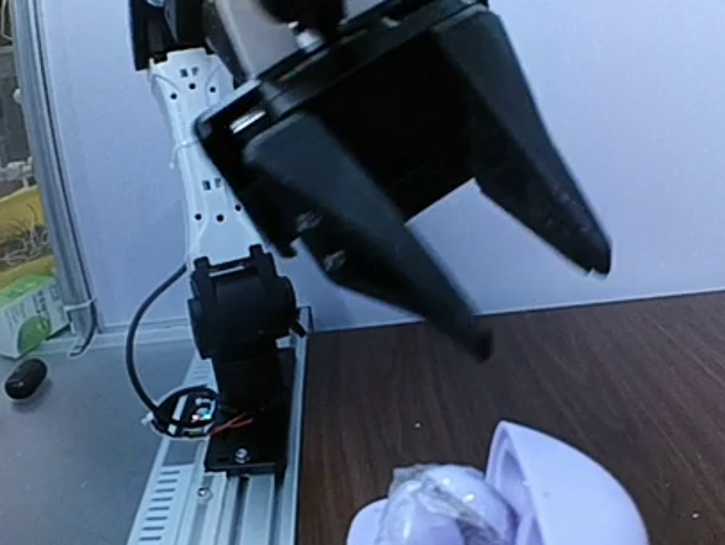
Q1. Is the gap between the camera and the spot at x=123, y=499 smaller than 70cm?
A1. Yes

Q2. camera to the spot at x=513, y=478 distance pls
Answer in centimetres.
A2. Looks like 7.8cm.

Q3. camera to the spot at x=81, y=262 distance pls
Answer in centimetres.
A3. That's 71.4cm.

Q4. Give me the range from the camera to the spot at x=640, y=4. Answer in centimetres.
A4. Approximately 63.1cm.

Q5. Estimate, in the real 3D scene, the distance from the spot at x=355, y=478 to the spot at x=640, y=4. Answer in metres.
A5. Around 0.622m.

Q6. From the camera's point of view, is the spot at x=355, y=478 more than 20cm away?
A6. Yes

